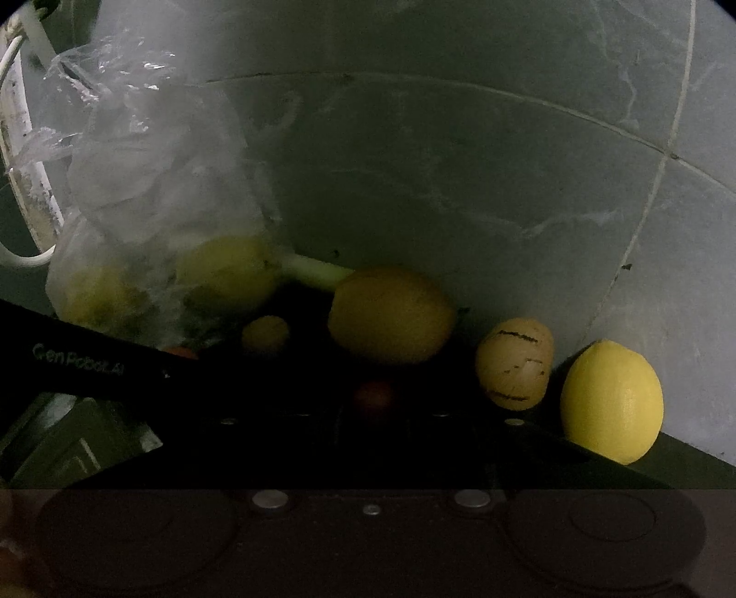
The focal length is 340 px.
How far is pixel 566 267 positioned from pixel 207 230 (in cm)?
18.9

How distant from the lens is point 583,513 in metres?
0.045

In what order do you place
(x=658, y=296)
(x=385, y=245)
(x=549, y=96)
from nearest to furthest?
(x=549, y=96), (x=658, y=296), (x=385, y=245)

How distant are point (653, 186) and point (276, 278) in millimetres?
199

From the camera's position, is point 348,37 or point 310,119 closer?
point 348,37

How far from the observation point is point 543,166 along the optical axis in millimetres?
125

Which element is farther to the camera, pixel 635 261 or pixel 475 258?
pixel 475 258

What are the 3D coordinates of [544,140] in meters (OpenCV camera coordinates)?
(0.069, -0.071, 0.118)

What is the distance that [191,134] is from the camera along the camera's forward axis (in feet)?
0.463

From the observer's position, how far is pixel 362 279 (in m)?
0.174

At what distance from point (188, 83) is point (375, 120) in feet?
0.481

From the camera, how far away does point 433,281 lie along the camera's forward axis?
196mm

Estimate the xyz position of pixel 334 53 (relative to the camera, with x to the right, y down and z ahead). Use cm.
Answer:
(-2.0, -12.7, 13.5)

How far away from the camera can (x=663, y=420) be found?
0.510 ft

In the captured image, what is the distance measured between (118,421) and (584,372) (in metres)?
0.240

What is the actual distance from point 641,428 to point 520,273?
0.319 ft

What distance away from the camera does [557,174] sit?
12.4 centimetres

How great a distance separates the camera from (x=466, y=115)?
0.128m

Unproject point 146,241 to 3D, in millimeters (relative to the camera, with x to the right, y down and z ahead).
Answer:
(-125, -40, 159)

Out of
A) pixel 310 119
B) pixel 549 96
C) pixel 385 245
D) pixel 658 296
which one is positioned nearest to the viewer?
pixel 549 96

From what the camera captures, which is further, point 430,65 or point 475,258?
point 475,258

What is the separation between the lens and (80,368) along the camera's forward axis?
0.072m

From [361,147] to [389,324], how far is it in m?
0.091
